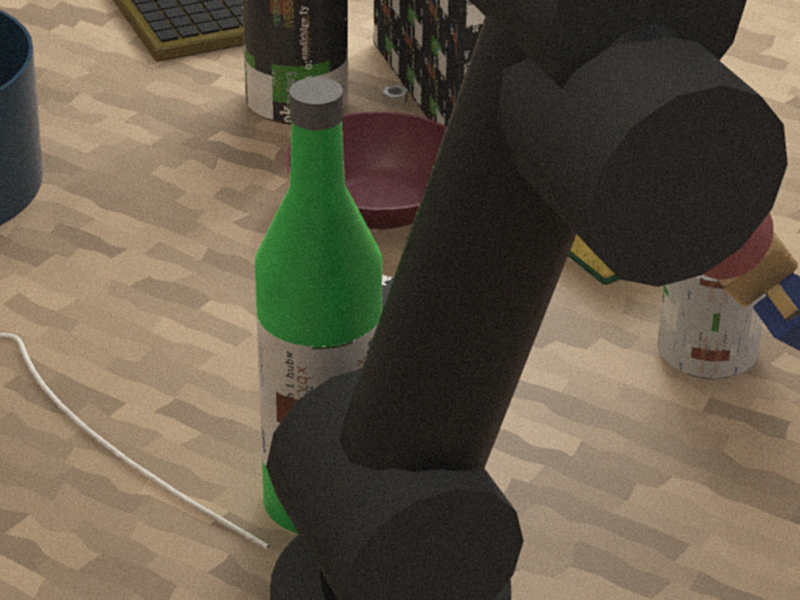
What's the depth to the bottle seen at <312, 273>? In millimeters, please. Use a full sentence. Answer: Seen from the camera, the bottle seen at <312, 273> lies at a depth of 1149 mm.
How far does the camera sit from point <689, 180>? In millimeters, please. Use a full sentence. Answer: As far as I can tell, point <689, 180> is 941 mm from the camera.
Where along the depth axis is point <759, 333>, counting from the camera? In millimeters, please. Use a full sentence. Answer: Point <759, 333> lies at roughly 1391 mm from the camera.
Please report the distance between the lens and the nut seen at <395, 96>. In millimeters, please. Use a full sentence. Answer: The distance from the camera to the nut seen at <395, 96> is 1698 mm.
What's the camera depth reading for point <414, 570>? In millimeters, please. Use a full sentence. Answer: The estimated depth of point <414, 570> from the camera is 1093 mm.
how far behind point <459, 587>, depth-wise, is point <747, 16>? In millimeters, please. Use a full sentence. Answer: Subtracting the depth of point <459, 587> from that of point <747, 16> gives 733 mm.
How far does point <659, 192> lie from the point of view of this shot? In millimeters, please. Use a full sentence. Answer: In this image, the depth of point <659, 192> is roughly 937 mm.
